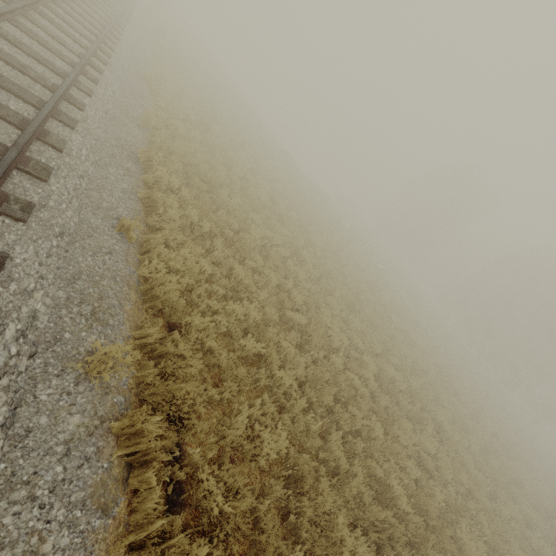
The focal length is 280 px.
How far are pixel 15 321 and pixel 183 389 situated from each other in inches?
83.7

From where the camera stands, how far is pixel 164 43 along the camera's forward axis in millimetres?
20125

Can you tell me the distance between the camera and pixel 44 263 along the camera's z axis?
3.70 meters

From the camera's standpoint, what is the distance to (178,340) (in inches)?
198

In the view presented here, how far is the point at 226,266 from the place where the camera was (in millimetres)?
7652

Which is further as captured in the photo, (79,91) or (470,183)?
(470,183)

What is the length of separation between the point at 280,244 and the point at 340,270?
602 centimetres

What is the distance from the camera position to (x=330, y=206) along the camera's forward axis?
98.6ft

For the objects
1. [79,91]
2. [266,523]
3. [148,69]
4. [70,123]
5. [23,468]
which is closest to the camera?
[23,468]

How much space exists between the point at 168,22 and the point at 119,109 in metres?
31.0

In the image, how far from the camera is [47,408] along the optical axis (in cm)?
288

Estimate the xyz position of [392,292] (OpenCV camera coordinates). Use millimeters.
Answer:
(9888, 1241, 24062)

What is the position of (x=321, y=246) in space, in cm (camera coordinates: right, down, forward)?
(265, -192, 1680)

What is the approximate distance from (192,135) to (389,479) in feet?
46.1

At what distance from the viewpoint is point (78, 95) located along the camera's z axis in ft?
22.4

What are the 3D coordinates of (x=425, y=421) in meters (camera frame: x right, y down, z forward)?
(5.43, 5.31, 10.26)

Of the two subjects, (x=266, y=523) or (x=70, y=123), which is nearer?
(x=266, y=523)

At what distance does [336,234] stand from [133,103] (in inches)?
631

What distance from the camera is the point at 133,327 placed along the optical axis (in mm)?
4414

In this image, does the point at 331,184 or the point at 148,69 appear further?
the point at 331,184

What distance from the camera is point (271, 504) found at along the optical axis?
4.29 meters

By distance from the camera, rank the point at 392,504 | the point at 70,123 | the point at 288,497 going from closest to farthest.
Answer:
the point at 288,497
the point at 70,123
the point at 392,504
